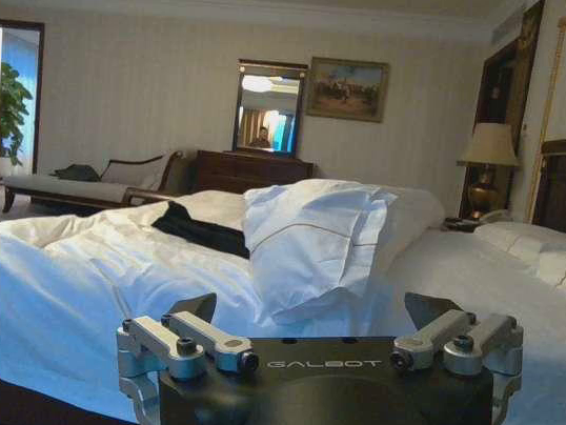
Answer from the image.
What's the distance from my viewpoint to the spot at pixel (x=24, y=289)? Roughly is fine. 89 cm
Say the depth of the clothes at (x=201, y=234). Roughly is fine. 123 cm
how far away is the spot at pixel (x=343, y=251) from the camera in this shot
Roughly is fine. 77 cm
